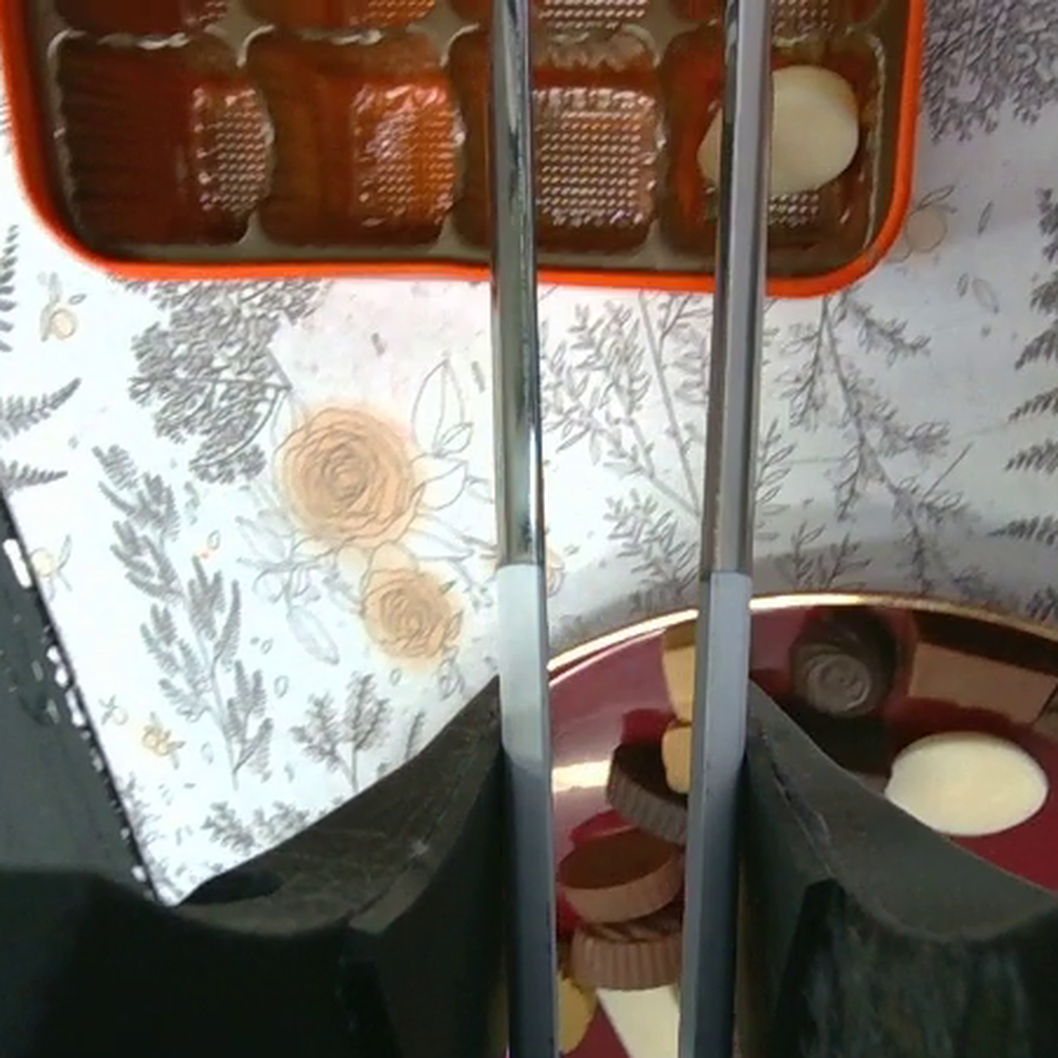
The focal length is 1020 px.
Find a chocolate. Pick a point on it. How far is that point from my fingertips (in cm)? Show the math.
Where the fingertips would meet: pixel (625, 699), depth: about 14.9 cm
Chocolate: pixel (845, 646), depth: about 25.7 cm
Forward = object depth - fingertip depth = 25.7 - 14.9 = 10.8 cm
Right of the fingertips: about 5.5 cm
Down from the fingertips: about 0.0 cm
Distance = sqrt(forward^2 + right^2 + down^2) = sqrt(10.8^2 + 5.5^2 + 0.0^2) = 12.1 cm
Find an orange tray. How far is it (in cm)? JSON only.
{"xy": [252, 134], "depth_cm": 23.6}
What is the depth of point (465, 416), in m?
0.272
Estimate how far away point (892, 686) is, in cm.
26.4
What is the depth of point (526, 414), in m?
0.112
